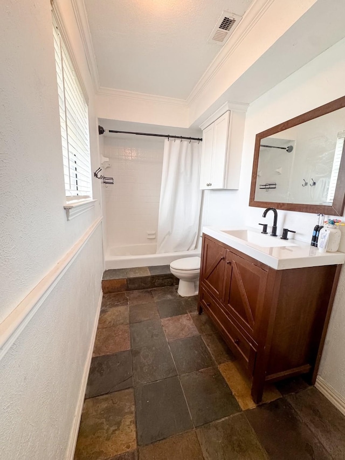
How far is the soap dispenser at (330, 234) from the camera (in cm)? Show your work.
Edges: (332, 219), (327, 252)
Physical span ≈ 19.3 cm
Span in pixels = √((332 - 327)² + (252 - 219)²) = 33 px
Focal length ≈ 180 px
Distance from the camera = focal length · physical span / span in pixels = 180 · 19.3 / 33 = 105.3 cm
